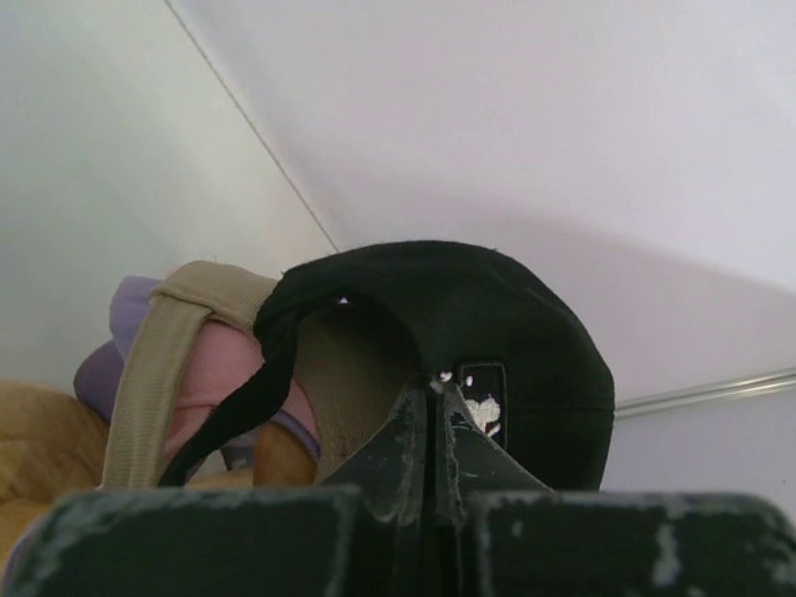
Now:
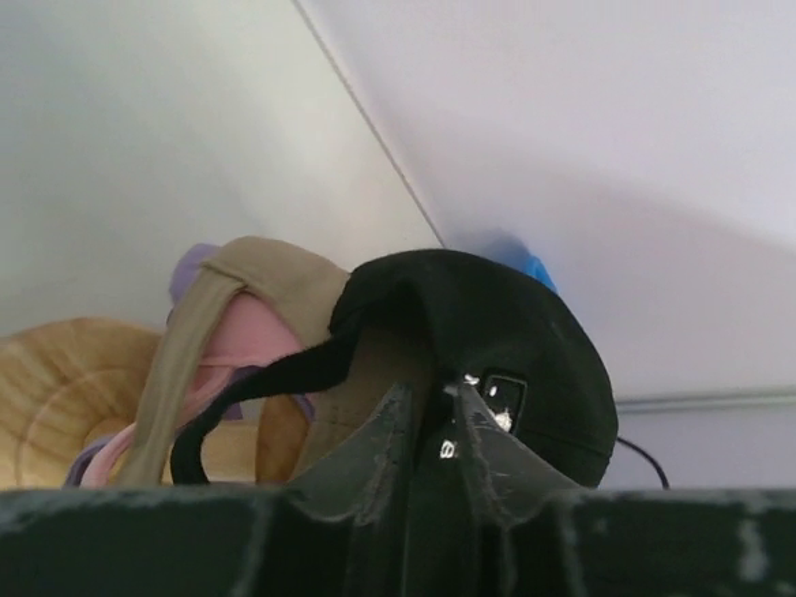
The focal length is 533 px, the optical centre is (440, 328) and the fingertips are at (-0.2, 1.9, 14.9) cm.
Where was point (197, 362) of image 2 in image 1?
[173, 403]
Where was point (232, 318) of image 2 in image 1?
[203, 350]
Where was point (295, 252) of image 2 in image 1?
[253, 276]
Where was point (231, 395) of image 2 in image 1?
[208, 438]
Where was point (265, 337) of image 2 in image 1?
[243, 369]
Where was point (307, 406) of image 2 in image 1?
[301, 430]
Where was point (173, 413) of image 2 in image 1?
[153, 465]
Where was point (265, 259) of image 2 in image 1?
[227, 283]
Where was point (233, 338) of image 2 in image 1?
[207, 373]
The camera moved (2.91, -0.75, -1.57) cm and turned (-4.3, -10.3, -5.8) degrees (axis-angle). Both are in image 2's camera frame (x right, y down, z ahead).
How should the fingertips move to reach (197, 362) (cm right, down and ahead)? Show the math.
In image 1: (173, 403)
Lens distortion: small
With the camera's turn undone = (173, 403) rotated by (4.3, 10.3, 5.8) degrees = (281, 338)
Parallax in x = 281 − 197 = 84 px
Pixels from centre = 281 − 440 = -159 px
Depth = (focal length × move right − pixels from centre × move ahead) / parallax = (533 × 2.91 − (-159) × (-1.57)) / 84 = (1551.03 − 249.63) / 84 = 1301.4 / 84 = 15.5 cm
Right of the camera = (x − centre x) × depth / focal length = (197 − 440) × 15.5 / 533 = -7.1 cm
Down from the camera = (y − centre y) × depth / focal length = (362 − 328) × 15.5 / 533 = 1.0 cm
From the fingertips = (right, down, depth) − fingertips = (-7.1, 1.0, 15.5) − (-0.2, 1.9, 14.9) = (-6.9, -0.9, 0.6) cm
Between the fingers? no
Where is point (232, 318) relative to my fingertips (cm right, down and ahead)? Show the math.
In image 1: (203, 350)
Lens distortion: small
With the camera's turn undone = (203, 350) rotated by (4.3, 10.3, 5.8) degrees = (311, 292)
Parallax in x = 311 − 232 = 79 px
Pixels from centre = 311 − 440 = -129 px
Depth = (focal length × move right − pixels from centre × move ahead) / parallax = (533 × 2.91 − (-129) × (-1.57)) / 79 = (1551.03 − 202.53) / 79 = 1348.5 / 79 = 17.1 cm
Right of the camera = (x − centre x) × depth / focal length = (232 − 440) × 17.1 / 533 = -6.7 cm
Down from the camera = (y − centre y) × depth / focal length = (318 − 328) × 17.1 / 533 = -0.3 cm
From the fingertips = (right, down, depth) − fingertips = (-6.7, -0.3, 17.1) − (-0.2, 1.9, 14.9) = (-6.5, -2.2, 2.2) cm
Between the fingers? no
